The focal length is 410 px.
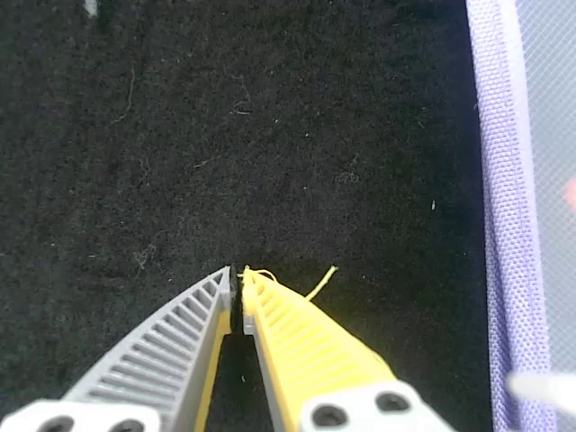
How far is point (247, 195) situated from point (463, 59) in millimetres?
93

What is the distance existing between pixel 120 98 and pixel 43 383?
0.097 metres

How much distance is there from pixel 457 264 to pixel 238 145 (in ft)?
0.283

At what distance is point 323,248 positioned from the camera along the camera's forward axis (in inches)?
5.55

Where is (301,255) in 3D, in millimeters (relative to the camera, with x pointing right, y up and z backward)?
(8, -15, -138)

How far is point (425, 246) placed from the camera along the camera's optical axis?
142mm

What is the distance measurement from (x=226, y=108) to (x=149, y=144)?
29 millimetres

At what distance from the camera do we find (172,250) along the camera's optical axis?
13.8 centimetres

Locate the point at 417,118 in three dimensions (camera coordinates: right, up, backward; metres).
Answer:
(0.050, 0.033, -0.146)

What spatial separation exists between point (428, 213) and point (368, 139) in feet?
0.110

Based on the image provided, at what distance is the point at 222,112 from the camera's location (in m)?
0.142

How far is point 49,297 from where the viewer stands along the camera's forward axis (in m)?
0.134

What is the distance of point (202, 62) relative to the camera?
0.468ft

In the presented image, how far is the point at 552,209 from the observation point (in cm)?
14.1

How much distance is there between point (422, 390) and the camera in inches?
5.53

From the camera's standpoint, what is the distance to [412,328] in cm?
14.1

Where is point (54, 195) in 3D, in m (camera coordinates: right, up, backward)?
(-0.073, 0.005, -0.134)

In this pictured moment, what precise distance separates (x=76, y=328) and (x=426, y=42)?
0.156 meters
